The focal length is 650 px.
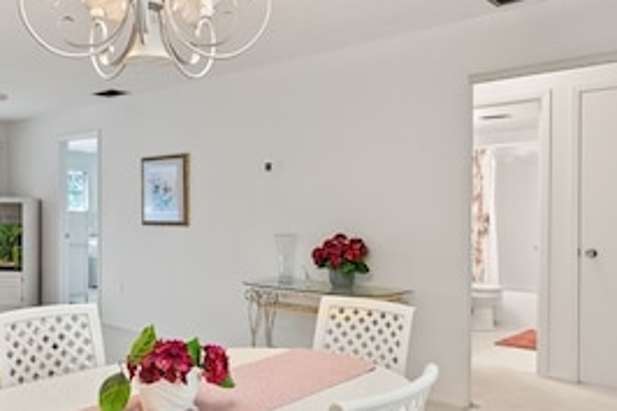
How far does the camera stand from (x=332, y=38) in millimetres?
4416

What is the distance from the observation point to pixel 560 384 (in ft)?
15.9

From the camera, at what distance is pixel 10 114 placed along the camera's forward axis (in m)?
7.28

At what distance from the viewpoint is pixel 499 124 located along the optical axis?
7.01m

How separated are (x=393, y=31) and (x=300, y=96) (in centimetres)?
91

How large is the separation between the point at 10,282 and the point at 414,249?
5013 mm

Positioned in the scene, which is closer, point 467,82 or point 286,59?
point 467,82

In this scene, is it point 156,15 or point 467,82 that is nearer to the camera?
point 156,15

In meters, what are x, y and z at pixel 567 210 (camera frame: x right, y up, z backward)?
(1.76, -0.04, -4.93)

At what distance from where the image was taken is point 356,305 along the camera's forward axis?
9.06 feet

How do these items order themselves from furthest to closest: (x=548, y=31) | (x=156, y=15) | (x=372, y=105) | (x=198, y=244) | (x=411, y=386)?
1. (x=198, y=244)
2. (x=372, y=105)
3. (x=548, y=31)
4. (x=156, y=15)
5. (x=411, y=386)

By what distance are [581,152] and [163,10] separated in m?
3.68

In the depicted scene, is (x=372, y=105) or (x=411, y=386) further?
(x=372, y=105)

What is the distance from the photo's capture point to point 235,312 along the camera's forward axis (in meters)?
5.31

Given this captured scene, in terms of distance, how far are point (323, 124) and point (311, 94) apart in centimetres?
25

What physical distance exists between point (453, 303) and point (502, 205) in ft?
14.6

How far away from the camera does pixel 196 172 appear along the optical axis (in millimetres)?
5617

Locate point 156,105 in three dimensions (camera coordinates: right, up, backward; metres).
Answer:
(-1.44, 0.93, -5.94)

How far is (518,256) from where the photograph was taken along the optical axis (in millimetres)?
8245

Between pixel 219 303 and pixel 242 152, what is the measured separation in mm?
1287

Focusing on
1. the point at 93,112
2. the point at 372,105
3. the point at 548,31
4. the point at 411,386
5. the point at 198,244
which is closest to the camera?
the point at 411,386

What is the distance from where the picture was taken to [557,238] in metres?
4.97

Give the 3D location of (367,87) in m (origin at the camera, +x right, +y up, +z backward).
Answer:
(0.37, 0.81, -4.60)
